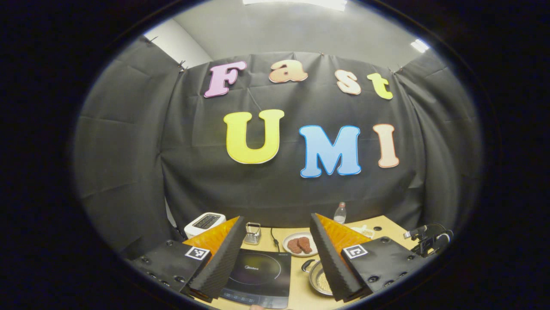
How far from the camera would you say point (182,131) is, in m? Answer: Around 0.765m.
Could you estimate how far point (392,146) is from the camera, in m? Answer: 0.657m from the camera.
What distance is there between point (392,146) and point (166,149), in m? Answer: That's roughly 1.548m.
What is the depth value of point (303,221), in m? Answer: Point (303,221) sits about 0.732m away.
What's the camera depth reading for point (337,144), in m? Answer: 0.710m from the camera.
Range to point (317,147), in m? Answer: 0.721m from the camera.
